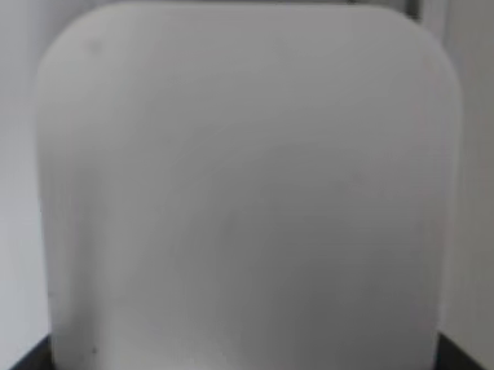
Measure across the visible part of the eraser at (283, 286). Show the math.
Real size ≈ 6.1 cm
Endpoints: (49, 286), (440, 286)
Size in the image = 440 - 49 = 391 px
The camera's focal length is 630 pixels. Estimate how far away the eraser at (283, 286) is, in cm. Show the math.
Distance = focal length × real size / size in the image = 630 × 6.1 / 391 = 9.8 cm
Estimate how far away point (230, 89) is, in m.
0.091
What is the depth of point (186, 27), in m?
0.089
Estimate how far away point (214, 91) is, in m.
0.091
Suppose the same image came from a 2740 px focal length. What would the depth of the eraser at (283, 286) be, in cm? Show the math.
Distance = focal length × real size / size in the image = 2740 × 6.1 / 391 = 42.7 cm
